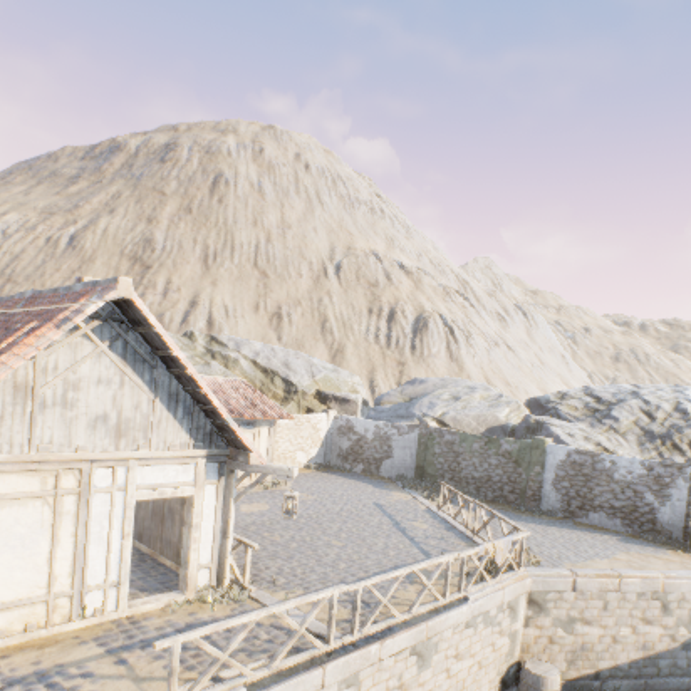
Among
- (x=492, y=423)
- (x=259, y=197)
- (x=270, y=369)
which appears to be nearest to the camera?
(x=492, y=423)

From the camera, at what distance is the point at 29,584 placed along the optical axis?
8.71 m

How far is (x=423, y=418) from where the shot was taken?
93.7 ft

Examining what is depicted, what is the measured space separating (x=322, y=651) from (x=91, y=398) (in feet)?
19.2

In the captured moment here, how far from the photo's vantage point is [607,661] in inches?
546

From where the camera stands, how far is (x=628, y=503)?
19.8m

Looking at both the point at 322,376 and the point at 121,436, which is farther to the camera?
the point at 322,376

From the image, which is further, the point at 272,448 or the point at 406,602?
the point at 272,448

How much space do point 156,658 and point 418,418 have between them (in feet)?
71.8

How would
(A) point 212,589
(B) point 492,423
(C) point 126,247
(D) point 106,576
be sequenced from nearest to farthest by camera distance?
1. (D) point 106,576
2. (A) point 212,589
3. (B) point 492,423
4. (C) point 126,247

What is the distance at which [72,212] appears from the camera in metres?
71.5

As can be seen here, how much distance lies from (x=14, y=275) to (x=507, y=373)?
53.9 meters

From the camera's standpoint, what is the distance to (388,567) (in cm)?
1354

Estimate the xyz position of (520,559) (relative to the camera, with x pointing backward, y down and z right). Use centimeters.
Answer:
(-1358, 575, 472)

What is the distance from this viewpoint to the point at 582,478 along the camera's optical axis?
21.1 metres

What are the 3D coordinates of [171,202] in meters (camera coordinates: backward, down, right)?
(-73.74, -18.05, -22.25)

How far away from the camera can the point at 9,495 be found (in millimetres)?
8548

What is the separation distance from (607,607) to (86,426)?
1403 cm

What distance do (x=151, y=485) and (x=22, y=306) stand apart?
468 cm

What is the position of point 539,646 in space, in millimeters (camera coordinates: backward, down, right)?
(-13558, 8262, 5322)

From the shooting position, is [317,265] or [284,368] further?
[317,265]

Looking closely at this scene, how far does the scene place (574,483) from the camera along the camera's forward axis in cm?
2132

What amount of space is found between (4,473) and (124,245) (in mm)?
61484
